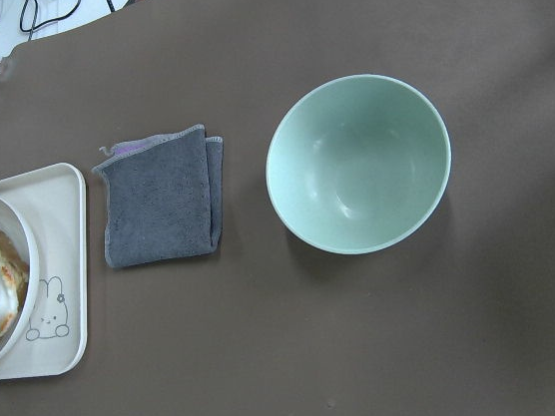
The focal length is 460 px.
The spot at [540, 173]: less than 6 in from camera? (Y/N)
N
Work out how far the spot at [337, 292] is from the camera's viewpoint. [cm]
37.7 cm or so.
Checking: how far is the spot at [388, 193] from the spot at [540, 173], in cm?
Roughly 10.9 cm in a straight line.
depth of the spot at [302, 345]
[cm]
It's 37.9 cm away.
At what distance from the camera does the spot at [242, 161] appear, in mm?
434 mm or so.
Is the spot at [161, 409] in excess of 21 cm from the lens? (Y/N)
Y
